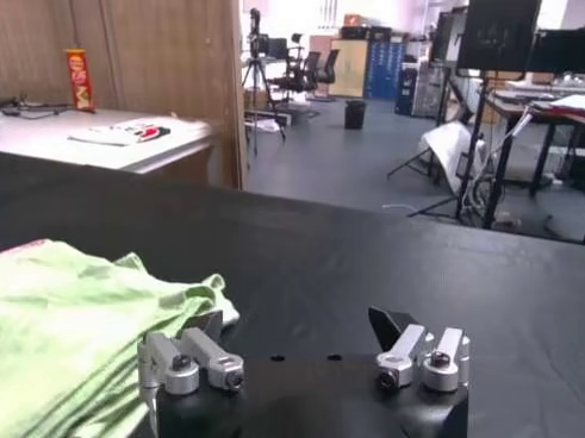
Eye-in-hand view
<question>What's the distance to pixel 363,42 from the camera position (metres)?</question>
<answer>6.490</answer>
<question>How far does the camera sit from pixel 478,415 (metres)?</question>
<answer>0.285</answer>
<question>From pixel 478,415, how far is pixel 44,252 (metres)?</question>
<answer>0.423</answer>
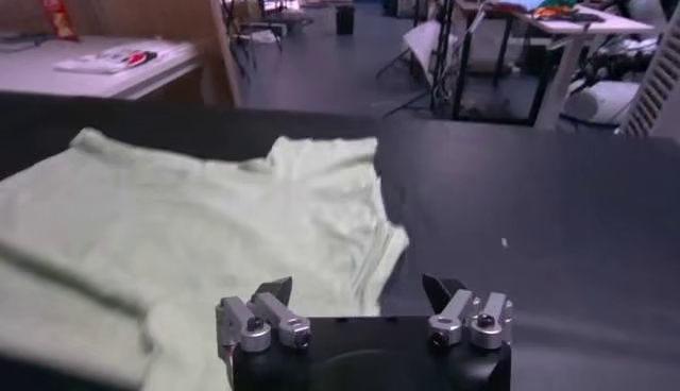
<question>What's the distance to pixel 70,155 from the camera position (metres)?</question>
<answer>0.558</answer>
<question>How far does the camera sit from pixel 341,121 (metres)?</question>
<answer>0.646</answer>
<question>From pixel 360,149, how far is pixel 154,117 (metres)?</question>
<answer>0.427</answer>
